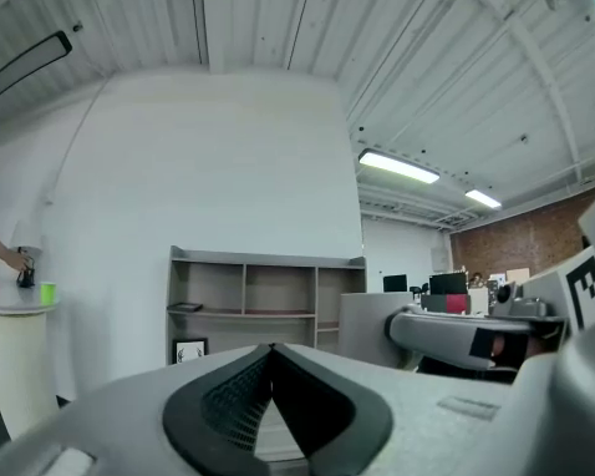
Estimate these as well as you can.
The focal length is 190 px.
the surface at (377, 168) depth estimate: 2.75 m.
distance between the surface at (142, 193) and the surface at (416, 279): 5.06 m.
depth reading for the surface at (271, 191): 0.99 m.
